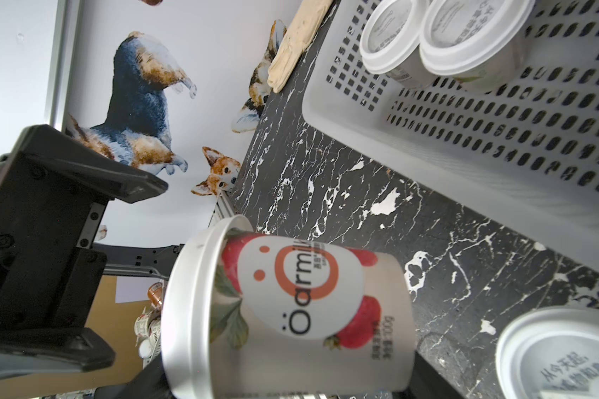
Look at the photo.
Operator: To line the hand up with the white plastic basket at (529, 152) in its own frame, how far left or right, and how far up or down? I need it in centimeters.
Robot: right 19.8 cm / up 4.3 cm
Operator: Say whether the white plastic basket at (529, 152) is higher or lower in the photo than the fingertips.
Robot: higher
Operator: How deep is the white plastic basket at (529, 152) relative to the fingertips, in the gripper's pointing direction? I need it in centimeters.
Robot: approximately 13.7 cm
